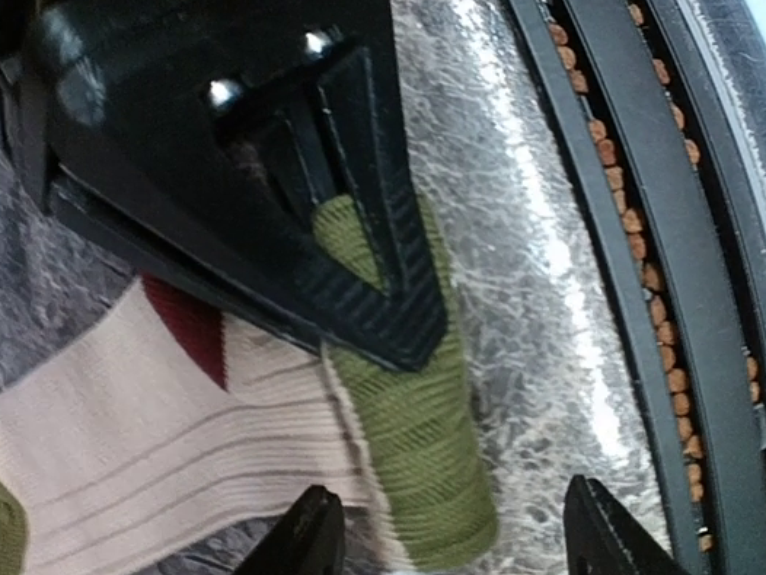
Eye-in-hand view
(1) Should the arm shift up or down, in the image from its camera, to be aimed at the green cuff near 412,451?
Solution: up
